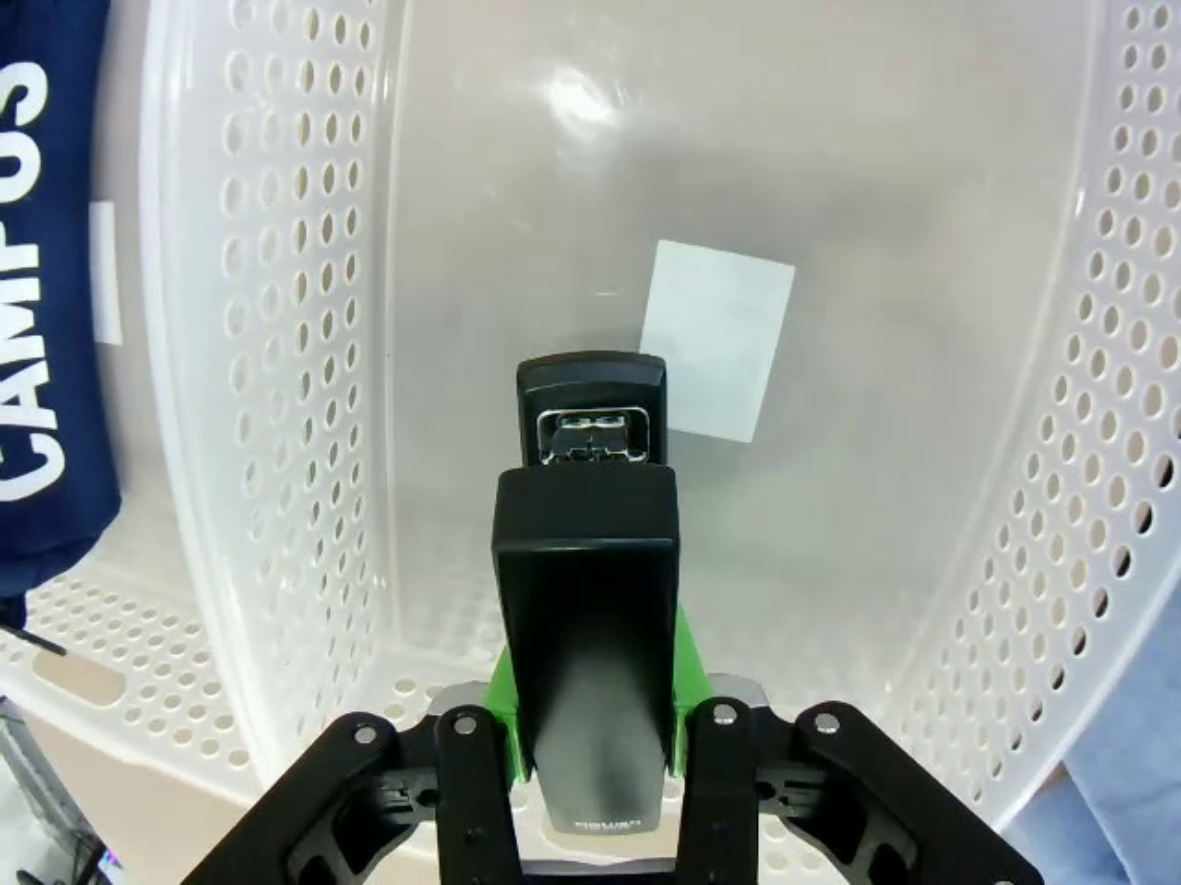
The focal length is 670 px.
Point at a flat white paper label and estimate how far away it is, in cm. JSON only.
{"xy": [720, 342], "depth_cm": 17.0}
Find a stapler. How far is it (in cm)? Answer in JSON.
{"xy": [591, 609], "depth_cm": 9.5}
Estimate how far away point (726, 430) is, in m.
0.181
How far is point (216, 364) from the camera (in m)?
0.115
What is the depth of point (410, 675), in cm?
22.5
